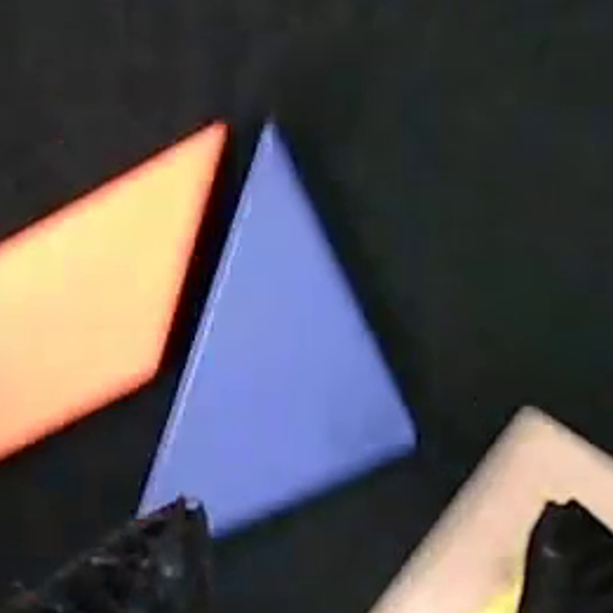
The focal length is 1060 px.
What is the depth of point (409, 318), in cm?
15.5
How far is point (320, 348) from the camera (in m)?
0.156
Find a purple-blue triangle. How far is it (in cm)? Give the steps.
Pixel: (285, 412)
Edge pixels: (203, 317), (391, 378)
Apparent size = sqrt((391 - 203)^2 + (378 - 317)^2) = 198 px
Actual size ≈ 2.9 cm
Depth = focal length * actual size / apparent size = 1060 * 2.9 / 198 = 15.5 cm
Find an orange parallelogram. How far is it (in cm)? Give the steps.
Pixel: (41, 329)
Edge pixels: (1, 242), (95, 410)
Apparent size = sqrt((95 - 1)^2 + (410 - 242)^2) = 193 px
Actual size ≈ 2.8 cm
Depth = focal length * actual size / apparent size = 1060 * 2.8 / 193 = 15.4 cm
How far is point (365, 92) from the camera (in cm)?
14.8
